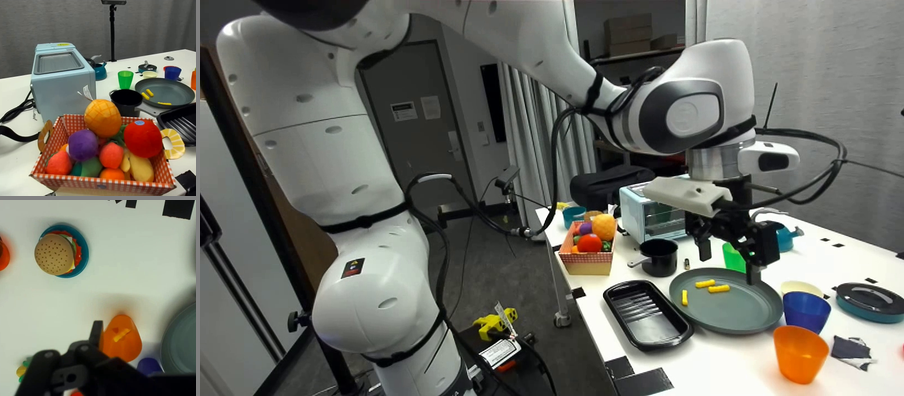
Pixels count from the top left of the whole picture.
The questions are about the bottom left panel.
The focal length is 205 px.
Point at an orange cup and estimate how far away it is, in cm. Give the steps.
Location: (124, 348)
Edge pixels: (106, 328), (141, 351)
Span in the image = sqrt((141 - 106)**2 + (351 - 328)**2) = 42 px
Physical span ~ 7.8 cm
Distance from the camera = focal length * physical span / span in the image = 205 * 7.8 / 42 = 38.1 cm
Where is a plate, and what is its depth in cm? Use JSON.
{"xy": [193, 345], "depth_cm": 44.7}
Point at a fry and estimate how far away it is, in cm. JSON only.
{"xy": [121, 335], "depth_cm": 37.7}
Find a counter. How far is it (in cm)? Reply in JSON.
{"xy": [134, 269], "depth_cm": 39.8}
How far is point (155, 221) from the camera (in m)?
0.363
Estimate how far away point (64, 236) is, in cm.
35.1
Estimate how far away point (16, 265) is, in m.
0.408
